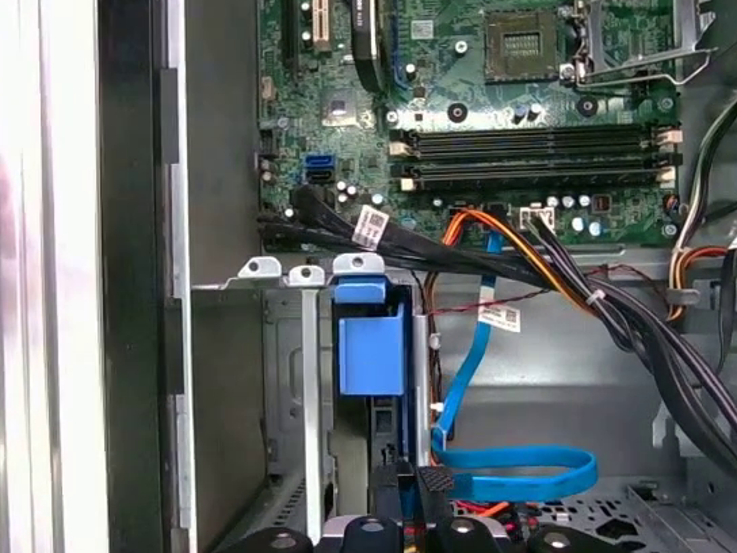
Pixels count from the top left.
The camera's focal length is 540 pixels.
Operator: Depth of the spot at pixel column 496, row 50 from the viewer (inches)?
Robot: 12.5
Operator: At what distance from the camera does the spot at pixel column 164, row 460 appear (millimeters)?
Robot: 174
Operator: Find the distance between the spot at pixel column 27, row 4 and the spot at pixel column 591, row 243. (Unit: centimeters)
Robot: 40.9
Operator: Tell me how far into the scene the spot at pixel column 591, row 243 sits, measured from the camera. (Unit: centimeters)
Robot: 31.2
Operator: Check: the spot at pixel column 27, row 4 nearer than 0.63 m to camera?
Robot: Yes.
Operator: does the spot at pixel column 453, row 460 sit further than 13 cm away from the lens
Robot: Yes.
